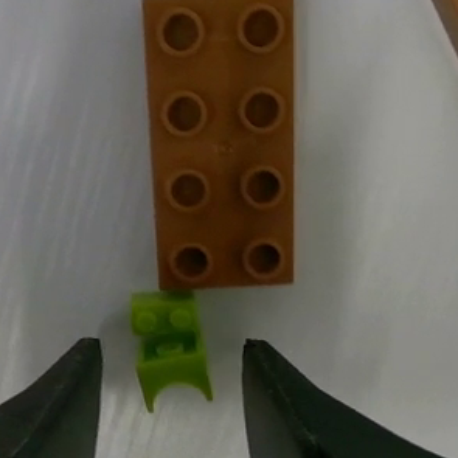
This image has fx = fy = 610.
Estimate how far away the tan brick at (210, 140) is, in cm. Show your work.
Real span ≈ 3.1 cm
Edges: (151, 143), (293, 137)
Span in pixels = sqrt((293 - 151)^2 + (143 - 137)^2) = 142 px
Distance = focal length * real span / span in pixels = 610 * 3.1 / 142 = 13.3 cm
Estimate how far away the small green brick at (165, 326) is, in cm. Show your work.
Real span ≈ 2.2 cm
Edges: (160, 292), (175, 386)
Span in pixels = sqrt((175 - 160)^2 + (386 - 292)^2) = 95 px
Distance = focal length * real span / span in pixels = 610 * 2.2 / 95 = 14.1 cm
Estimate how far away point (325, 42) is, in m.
0.13
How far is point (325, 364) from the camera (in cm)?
15.5
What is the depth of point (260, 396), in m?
0.12
